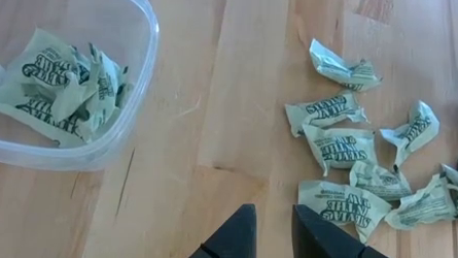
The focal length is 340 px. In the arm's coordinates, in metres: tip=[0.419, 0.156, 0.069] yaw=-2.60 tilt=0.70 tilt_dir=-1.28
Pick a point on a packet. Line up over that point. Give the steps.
Packet: at (344, 203)
Going straight down, the gripper lands at: (238, 244)
Error right in the picture: about 0.058 m
Error up in the picture: about 0.023 m
Picture right, in the arm's axes = (cos(yaw), sin(yaw)) = (cos(-2.60), sin(-2.60)) = (-0.857, -0.516)
Picture up, in the arm's axes = (-sin(yaw), cos(yaw)) = (0.516, -0.857)
Move = error right * picture right + error up * picture up = 0.058 * (-0.857, -0.516) + 0.023 * (0.516, -0.857) = (-0.038, -0.050) m
Target = tip + move = (0.419, 0.156) + (-0.038, -0.050) = (0.381, 0.106) m
Distance to move = sqrt((-0.038)^2 + (-0.050)^2) = 0.063 m
Lined up to begin with (within 0.02 m)? 0.063 >= 0.02, so no
